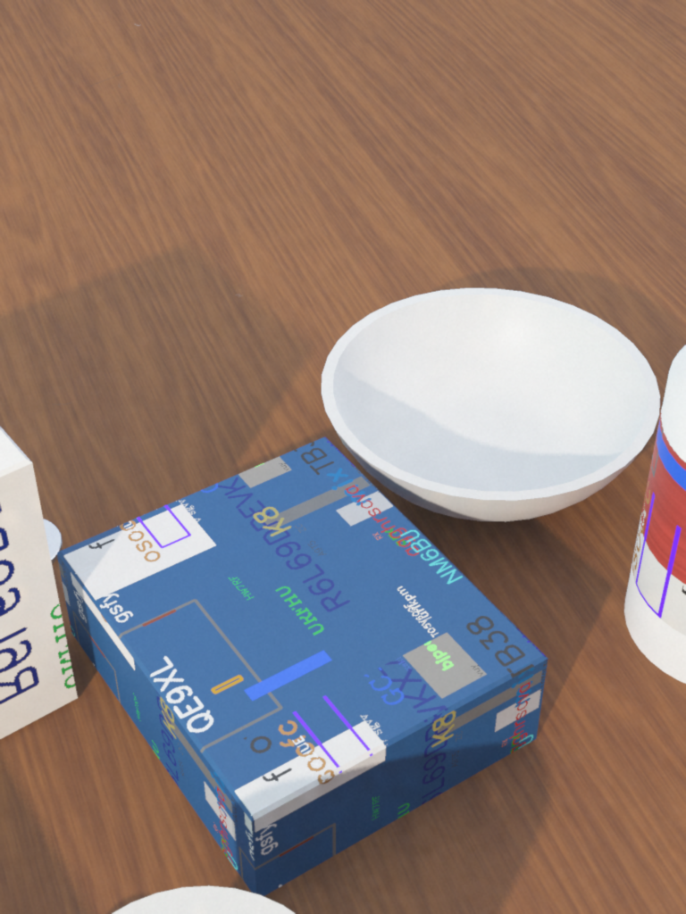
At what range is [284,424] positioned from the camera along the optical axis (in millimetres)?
401

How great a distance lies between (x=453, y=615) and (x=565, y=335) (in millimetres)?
119

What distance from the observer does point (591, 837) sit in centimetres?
30.1

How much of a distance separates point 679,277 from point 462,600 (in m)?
0.187

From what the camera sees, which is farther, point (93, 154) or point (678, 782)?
point (93, 154)

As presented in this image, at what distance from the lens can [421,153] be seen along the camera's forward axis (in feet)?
1.686

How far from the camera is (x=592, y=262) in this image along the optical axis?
0.462 m

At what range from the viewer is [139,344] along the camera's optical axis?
42.9 centimetres

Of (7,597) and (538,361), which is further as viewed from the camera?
(538,361)

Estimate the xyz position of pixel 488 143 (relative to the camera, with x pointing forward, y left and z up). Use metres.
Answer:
(0.520, -0.053, 0.114)

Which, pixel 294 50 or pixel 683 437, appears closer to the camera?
pixel 683 437

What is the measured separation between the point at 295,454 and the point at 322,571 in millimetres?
40

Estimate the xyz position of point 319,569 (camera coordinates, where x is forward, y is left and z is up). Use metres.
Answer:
(0.319, 0.005, -0.025)

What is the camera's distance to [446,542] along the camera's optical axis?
14.43 inches

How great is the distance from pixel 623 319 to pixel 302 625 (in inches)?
7.11

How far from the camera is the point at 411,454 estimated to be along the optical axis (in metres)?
0.386

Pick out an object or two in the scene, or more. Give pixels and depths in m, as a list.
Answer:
- bowl (489, 402): 0.402 m

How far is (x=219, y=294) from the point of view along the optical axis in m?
0.449
